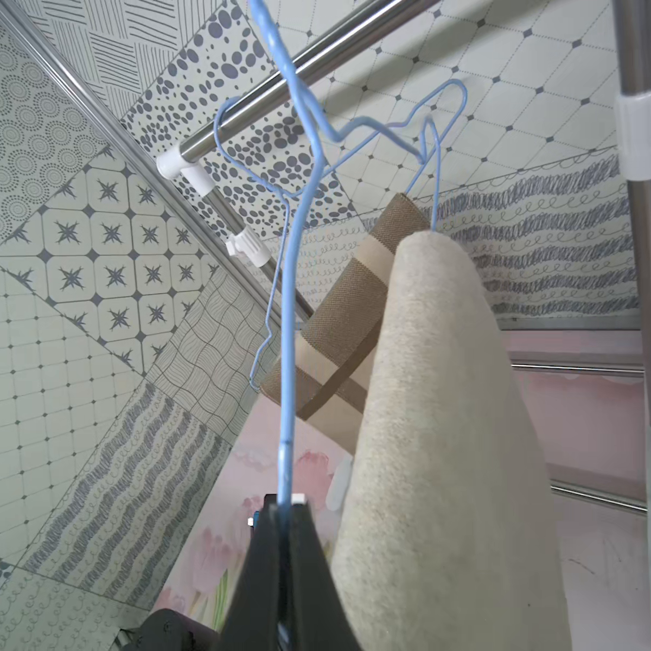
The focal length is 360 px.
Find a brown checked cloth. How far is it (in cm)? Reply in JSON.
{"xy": [337, 340], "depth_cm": 45.9}
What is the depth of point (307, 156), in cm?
58.7
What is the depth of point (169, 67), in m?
0.58
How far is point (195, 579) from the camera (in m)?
0.70
